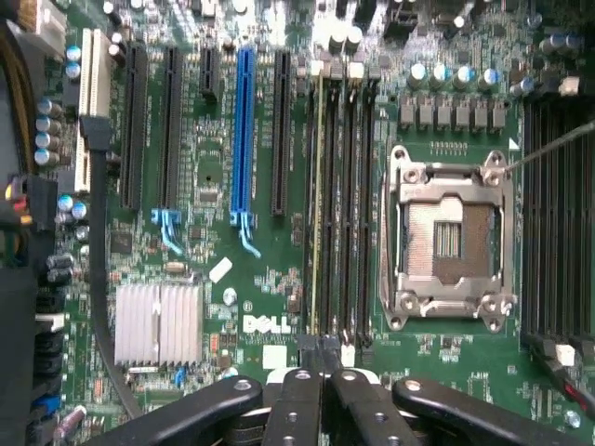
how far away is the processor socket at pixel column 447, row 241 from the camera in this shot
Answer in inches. 8.0 inches
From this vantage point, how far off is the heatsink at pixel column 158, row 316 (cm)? 19.4 centimetres
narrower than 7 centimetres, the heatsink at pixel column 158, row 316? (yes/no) Yes
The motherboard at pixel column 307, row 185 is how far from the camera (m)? 0.205 metres
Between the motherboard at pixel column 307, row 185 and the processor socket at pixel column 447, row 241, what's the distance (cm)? 8.5 centimetres
